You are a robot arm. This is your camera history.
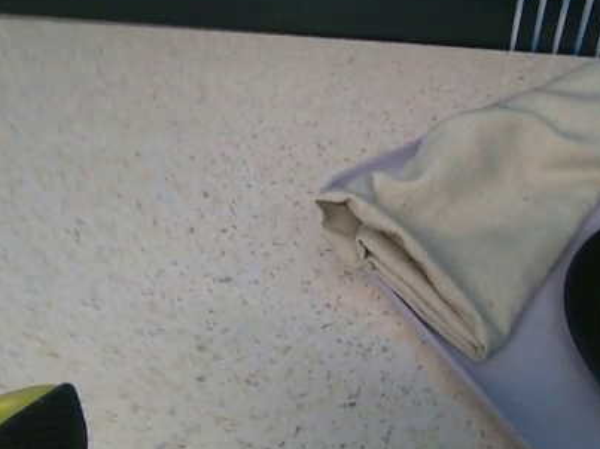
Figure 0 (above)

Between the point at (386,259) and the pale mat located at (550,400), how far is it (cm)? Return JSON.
{"answer_cm": 10.1}
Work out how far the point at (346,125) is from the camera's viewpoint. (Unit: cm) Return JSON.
{"answer_cm": 42.6}
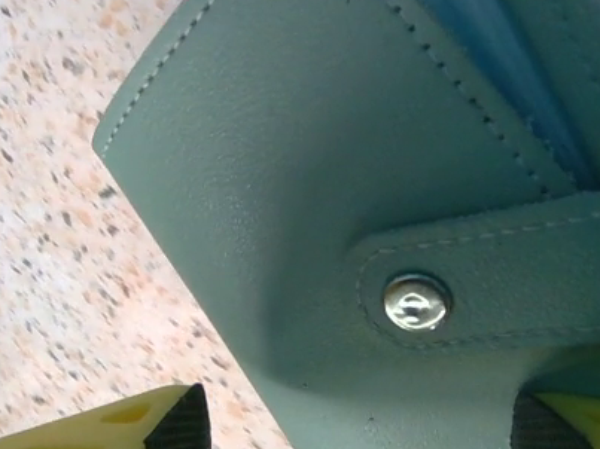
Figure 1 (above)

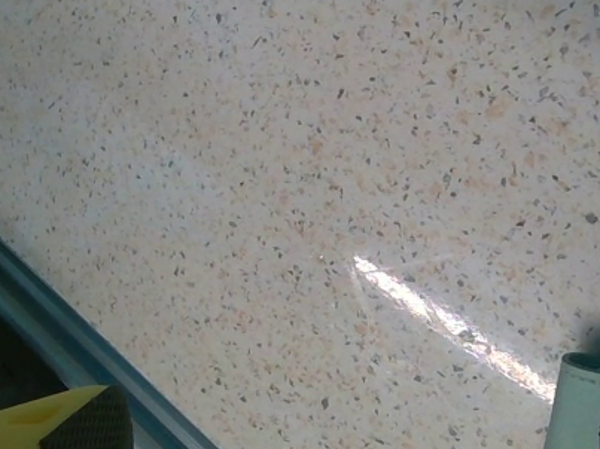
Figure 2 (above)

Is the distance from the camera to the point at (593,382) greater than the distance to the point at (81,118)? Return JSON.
{"answer": false}
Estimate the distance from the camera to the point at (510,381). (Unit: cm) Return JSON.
{"answer_cm": 20.4}
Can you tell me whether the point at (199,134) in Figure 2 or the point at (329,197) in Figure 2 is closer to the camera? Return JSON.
{"answer": "point at (329,197) in Figure 2"}
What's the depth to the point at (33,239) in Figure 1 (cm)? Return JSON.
{"answer_cm": 15.9}
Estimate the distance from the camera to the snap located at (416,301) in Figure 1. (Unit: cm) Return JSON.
{"answer_cm": 8.2}
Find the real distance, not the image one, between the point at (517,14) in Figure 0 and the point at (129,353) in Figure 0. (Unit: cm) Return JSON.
{"answer_cm": 39.3}
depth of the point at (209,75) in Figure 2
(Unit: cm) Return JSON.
{"answer_cm": 26.9}
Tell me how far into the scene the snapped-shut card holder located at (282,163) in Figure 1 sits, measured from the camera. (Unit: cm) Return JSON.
{"answer_cm": 8.7}
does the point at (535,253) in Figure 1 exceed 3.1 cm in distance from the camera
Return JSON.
{"answer": true}
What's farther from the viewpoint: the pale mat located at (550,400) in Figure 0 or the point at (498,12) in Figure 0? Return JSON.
{"answer": "point at (498,12) in Figure 0"}
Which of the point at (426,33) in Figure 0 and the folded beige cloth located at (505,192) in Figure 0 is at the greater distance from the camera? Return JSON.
{"answer": "point at (426,33) in Figure 0"}
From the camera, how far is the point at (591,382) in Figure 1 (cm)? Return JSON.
{"answer_cm": 7.8}
